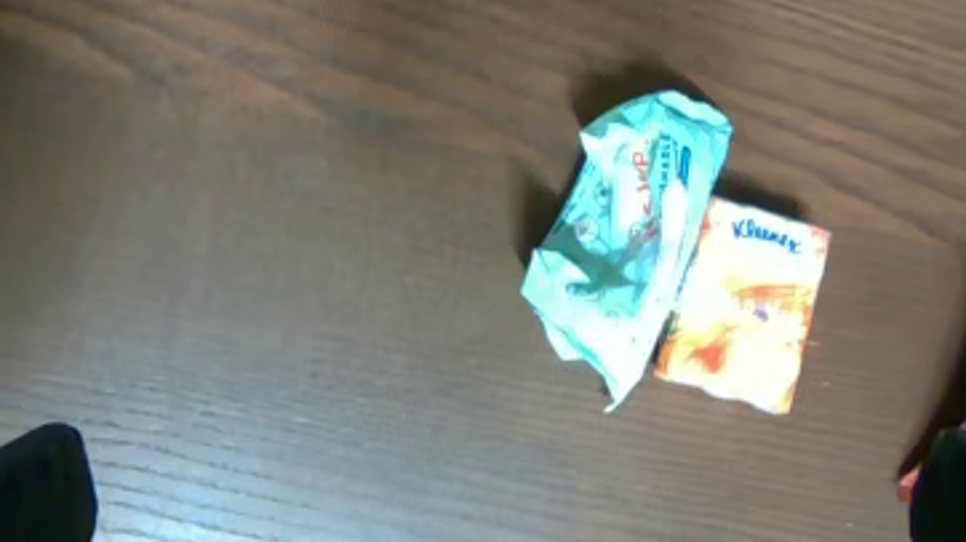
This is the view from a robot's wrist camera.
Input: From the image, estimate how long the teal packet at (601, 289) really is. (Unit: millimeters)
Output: My estimate is 107 mm.
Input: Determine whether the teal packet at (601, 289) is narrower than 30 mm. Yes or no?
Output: no
